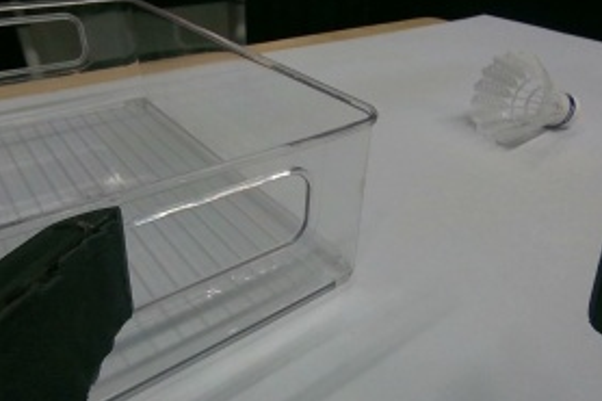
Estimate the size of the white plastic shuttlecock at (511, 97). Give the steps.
Actual span ~ 6.1 cm
Opposite edges: (486, 69), (541, 131)
Span in the image = sqrt((541 - 486)**2 + (131 - 69)**2) = 83 px
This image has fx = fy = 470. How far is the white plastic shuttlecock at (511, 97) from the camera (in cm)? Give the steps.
Depth = focal length * actual span / span in the image = 470 * 6.1 / 83 = 34.5 cm
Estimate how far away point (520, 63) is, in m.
0.333
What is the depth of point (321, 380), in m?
0.169
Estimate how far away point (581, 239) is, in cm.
24.7
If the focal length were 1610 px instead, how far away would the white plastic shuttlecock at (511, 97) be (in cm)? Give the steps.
Depth = focal length * actual span / span in the image = 1610 * 6.1 / 83 = 118.3 cm
